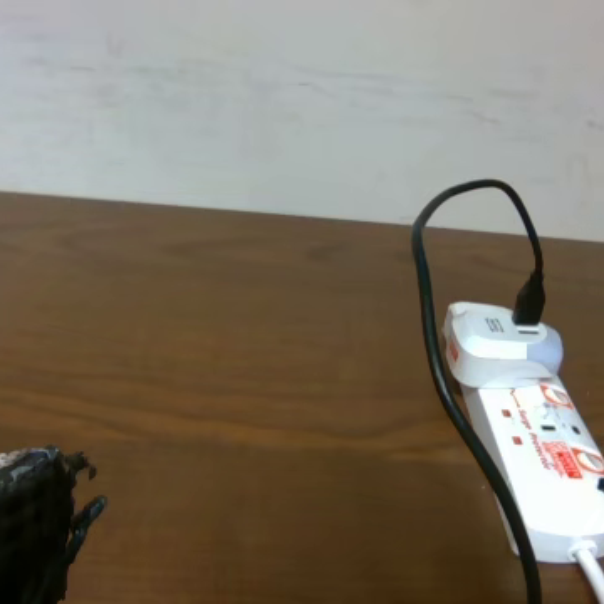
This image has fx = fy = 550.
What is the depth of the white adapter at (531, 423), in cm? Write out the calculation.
Real size ≈ 15.4 cm
Endpoints: (487, 306), (578, 549)
Size in the image = √((578 - 487)² + (549 - 306)²) = 259 px
Distance = focal length × real size / size in the image = 550 × 15.4 / 259 = 32.7 cm
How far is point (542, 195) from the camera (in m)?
0.614
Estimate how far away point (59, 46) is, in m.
0.530
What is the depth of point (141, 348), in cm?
39.3
